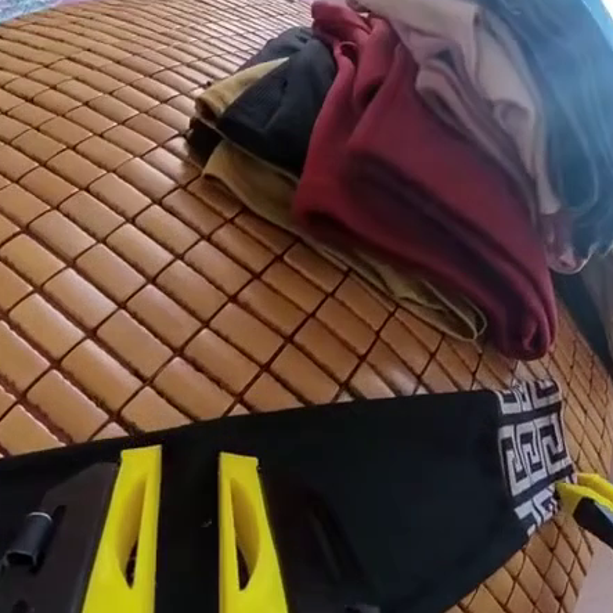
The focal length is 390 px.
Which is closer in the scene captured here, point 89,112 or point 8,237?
point 8,237

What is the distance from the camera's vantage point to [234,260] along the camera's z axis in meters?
0.27

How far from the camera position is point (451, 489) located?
9.63 inches

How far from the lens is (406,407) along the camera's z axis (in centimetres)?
26.0

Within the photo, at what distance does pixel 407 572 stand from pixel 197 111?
0.36 metres

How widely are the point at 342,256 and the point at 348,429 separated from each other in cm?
13.6

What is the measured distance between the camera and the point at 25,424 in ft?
0.51

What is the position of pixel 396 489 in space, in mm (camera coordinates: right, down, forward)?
(60, 106, 223)

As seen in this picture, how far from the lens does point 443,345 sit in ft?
1.06

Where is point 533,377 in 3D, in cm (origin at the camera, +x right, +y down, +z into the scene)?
(24.0, 5.3, 38.4)

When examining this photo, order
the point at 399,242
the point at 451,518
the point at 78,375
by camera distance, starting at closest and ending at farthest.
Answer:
1. the point at 78,375
2. the point at 451,518
3. the point at 399,242

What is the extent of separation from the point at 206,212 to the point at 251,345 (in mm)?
109

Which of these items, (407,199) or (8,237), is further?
(407,199)

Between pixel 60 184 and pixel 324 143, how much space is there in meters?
0.18

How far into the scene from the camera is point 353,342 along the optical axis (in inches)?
10.90

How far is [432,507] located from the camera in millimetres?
229

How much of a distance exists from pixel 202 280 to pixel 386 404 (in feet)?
0.47

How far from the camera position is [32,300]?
7.54 inches

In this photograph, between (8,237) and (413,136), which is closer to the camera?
(8,237)

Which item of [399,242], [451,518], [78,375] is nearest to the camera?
[78,375]

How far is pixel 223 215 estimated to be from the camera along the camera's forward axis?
28.7 cm

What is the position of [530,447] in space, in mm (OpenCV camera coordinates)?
(209, 106, 319)

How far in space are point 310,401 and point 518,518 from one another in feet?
0.68
